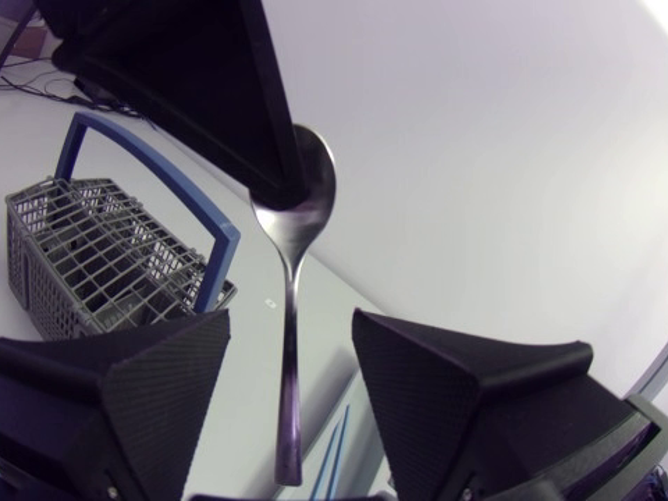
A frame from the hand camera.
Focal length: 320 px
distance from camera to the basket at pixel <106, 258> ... 8.1 inches.
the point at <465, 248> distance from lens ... 26.7 inches.
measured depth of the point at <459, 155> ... 25.1 inches.
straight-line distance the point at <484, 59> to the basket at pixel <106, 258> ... 30.5 inches.
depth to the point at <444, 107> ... 24.5 inches.
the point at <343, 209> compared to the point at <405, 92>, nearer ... The point at <405, 92>.
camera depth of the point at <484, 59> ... 22.1 inches.
